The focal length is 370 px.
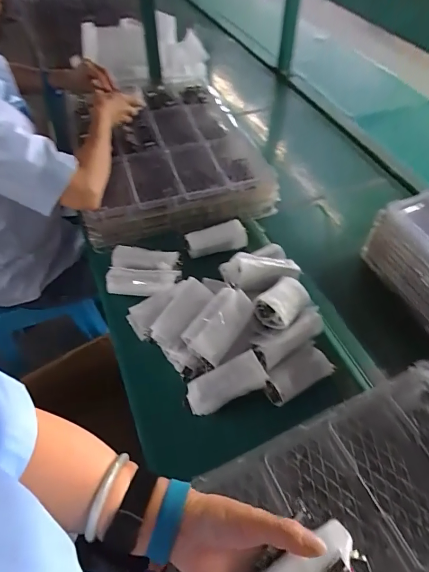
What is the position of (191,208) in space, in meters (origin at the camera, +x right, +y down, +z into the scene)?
(-0.047, -0.158, 0.751)

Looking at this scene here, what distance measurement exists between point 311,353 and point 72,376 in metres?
0.729

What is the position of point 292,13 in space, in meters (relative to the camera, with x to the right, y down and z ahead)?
(0.260, -0.910, 1.228)

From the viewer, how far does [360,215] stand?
0.968 meters

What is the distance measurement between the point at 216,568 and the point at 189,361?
0.283 m

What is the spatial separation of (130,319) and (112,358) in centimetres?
48.9

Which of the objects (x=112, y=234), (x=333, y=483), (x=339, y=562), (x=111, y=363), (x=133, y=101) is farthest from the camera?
(x=111, y=363)

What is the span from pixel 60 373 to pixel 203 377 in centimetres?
65.5

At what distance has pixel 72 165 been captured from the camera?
65.5cm

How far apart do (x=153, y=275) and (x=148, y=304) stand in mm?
65

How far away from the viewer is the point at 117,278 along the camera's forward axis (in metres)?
0.657

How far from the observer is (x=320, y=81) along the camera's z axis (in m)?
1.198

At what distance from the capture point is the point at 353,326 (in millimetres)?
942

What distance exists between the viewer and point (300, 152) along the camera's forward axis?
139.8 cm

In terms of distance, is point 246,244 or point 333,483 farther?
point 246,244

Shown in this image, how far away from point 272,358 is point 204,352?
108 millimetres

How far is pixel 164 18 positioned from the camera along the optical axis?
48.08 inches

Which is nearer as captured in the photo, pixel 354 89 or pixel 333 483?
pixel 333 483

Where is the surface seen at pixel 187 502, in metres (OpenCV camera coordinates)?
(-0.024, 0.187, 0.318)

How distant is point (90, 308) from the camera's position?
1.047 metres

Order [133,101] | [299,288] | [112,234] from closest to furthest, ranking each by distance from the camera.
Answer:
1. [299,288]
2. [112,234]
3. [133,101]

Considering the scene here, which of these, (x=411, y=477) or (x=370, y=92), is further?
(x=370, y=92)

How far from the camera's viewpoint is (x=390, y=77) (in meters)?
1.162
